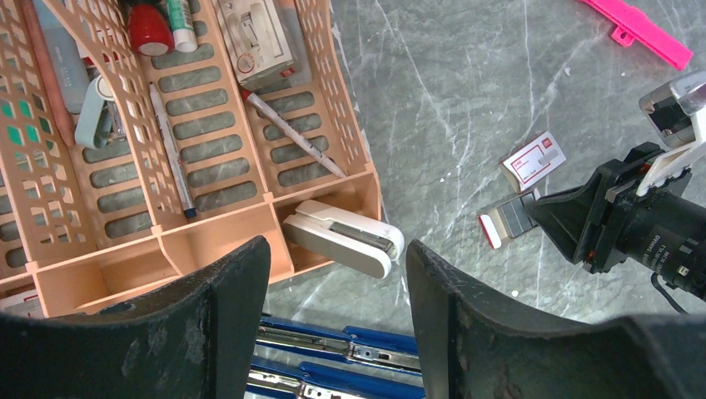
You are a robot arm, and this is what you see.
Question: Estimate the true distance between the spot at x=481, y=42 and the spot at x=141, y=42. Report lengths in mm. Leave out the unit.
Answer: 345

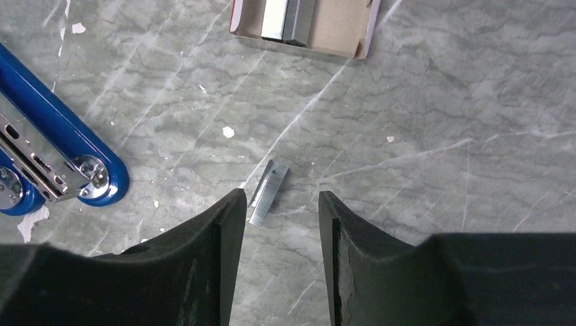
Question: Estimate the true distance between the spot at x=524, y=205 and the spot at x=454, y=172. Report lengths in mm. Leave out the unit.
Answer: 47

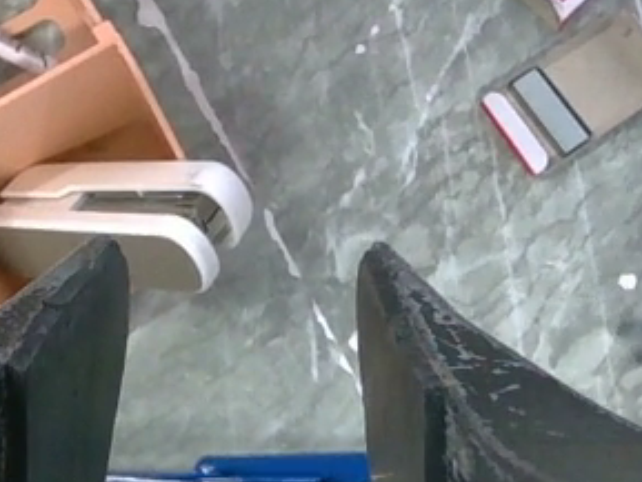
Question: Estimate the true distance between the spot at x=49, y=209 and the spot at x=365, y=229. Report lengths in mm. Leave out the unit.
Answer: 127

